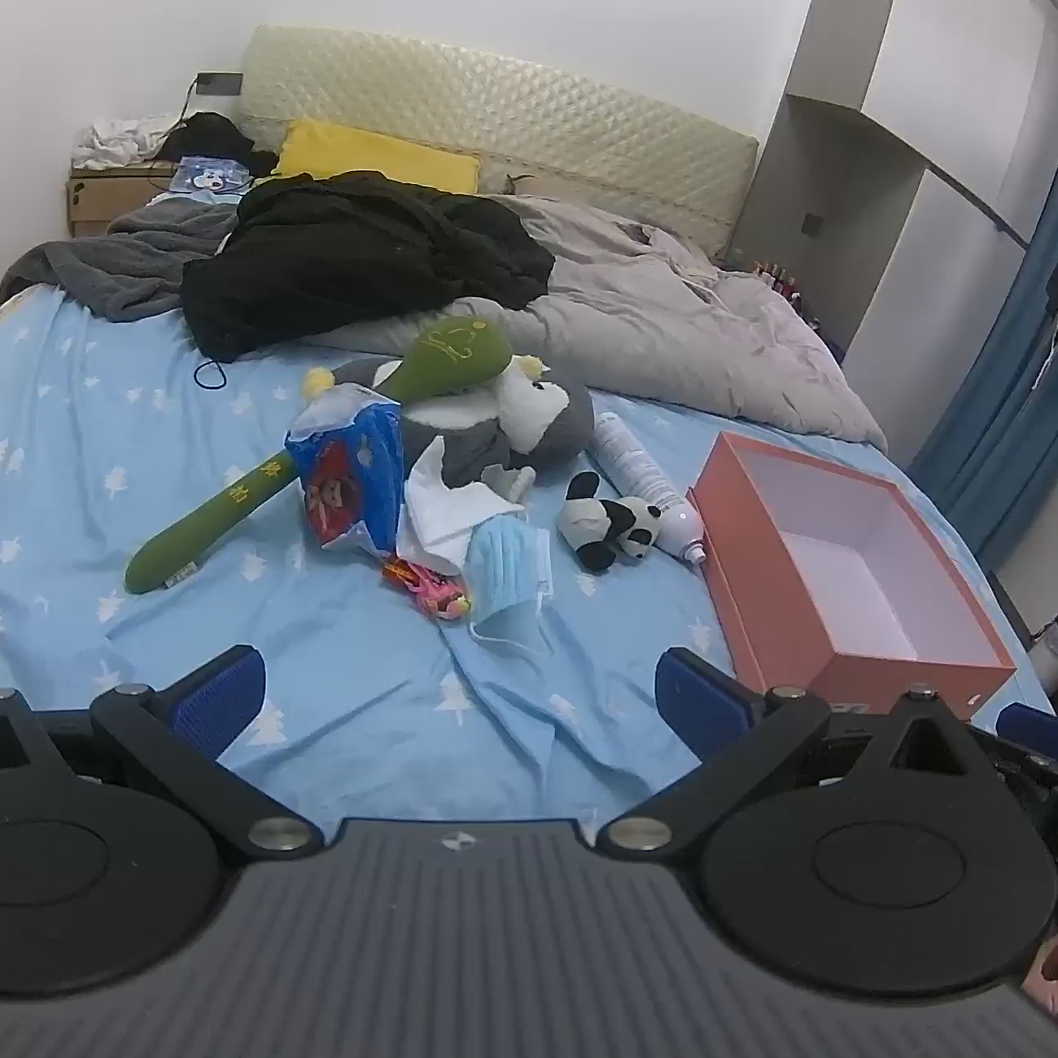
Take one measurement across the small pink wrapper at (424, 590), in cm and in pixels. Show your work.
Physical size ≈ 8.2 cm
Opposite edges: (381, 572), (470, 610)
Size in pixels = sqrt((470 - 381)^2 + (610 - 572)^2) = 97 px
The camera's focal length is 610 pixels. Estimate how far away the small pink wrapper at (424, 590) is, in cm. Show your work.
Distance from the camera = focal length * physical size / size in pixels = 610 * 8.2 / 97 = 51.6 cm
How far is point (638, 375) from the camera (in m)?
0.88
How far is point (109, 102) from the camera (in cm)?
137.5
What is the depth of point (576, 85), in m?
1.66
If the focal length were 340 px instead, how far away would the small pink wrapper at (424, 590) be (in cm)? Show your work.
Distance from the camera = focal length * physical size / size in pixels = 340 * 8.2 / 97 = 28.7 cm
